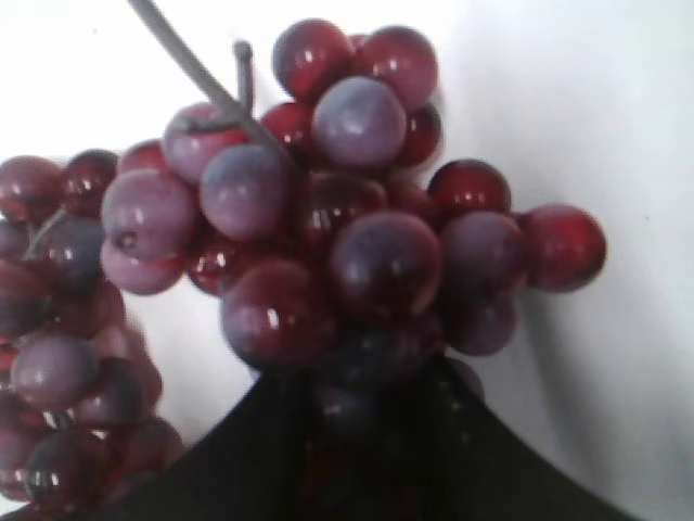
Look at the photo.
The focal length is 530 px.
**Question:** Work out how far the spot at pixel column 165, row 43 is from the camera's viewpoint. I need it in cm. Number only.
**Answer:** 13.7

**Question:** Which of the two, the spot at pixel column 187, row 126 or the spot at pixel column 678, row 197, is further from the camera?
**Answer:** spot at pixel column 678, row 197

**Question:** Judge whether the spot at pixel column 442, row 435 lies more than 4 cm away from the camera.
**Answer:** yes

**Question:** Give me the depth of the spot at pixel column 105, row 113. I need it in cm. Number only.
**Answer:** 14.4

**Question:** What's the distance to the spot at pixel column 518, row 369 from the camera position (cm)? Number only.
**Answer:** 13.6

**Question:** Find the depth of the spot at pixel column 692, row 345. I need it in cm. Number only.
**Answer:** 13.1

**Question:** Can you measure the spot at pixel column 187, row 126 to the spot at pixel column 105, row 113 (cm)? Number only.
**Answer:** 5.2

